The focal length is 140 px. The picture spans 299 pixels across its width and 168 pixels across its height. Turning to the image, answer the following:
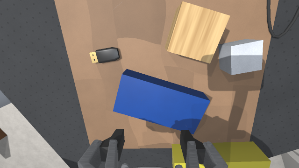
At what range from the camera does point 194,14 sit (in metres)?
0.129

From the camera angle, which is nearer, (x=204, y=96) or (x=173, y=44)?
(x=173, y=44)

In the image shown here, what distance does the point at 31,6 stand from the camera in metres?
0.176

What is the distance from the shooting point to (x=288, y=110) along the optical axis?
206 millimetres

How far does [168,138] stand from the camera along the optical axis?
0.758ft

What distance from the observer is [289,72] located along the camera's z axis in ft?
0.617

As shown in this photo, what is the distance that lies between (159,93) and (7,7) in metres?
0.220

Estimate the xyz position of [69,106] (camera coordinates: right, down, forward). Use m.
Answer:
(-0.126, 0.036, 0.221)

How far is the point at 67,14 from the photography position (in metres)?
0.177

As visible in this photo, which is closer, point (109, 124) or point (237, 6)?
point (237, 6)

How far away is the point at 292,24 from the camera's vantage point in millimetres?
165

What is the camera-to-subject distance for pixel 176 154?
0.701ft

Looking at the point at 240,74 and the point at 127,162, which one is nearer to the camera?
the point at 240,74

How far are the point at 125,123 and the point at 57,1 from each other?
189 millimetres

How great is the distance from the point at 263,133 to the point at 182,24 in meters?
0.218

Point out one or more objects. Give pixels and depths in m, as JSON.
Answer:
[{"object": "plug", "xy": [104, 55], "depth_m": 0.184}, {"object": "block", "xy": [160, 102], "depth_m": 0.179}, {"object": "cube", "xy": [196, 31], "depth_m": 0.134}]

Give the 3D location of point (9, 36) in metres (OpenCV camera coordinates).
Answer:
(-0.188, -0.064, 0.190)

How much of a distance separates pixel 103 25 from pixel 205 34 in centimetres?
12.3
